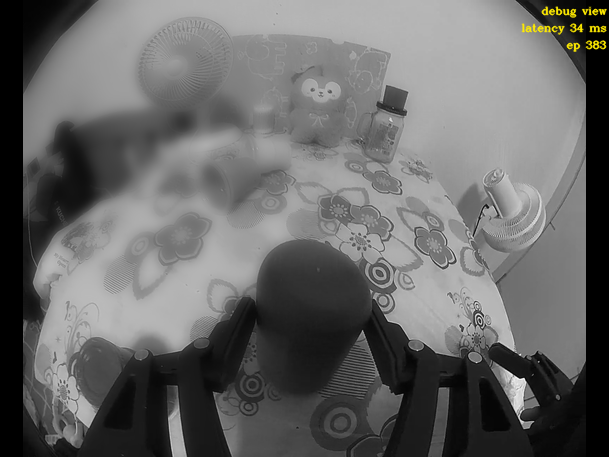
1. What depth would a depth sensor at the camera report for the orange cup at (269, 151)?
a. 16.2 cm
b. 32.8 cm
b
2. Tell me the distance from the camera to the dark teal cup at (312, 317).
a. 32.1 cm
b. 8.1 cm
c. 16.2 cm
b
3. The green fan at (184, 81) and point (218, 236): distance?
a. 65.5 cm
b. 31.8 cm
b
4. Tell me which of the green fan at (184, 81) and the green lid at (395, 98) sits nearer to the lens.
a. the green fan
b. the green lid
a
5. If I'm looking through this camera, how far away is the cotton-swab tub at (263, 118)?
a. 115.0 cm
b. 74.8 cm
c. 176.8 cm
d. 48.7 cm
d
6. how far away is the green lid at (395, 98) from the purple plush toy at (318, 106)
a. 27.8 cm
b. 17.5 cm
b
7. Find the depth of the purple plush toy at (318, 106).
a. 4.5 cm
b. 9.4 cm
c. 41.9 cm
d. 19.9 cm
c
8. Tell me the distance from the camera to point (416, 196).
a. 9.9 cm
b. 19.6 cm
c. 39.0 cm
c
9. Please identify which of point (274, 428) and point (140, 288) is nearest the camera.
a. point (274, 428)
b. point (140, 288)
a
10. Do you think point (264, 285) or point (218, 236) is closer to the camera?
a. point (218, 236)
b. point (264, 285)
b
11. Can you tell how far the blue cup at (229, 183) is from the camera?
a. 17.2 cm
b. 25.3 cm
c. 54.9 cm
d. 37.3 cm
b
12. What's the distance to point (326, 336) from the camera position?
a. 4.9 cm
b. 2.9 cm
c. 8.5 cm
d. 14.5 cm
c
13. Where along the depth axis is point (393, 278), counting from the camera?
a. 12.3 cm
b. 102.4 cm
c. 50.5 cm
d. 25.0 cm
d
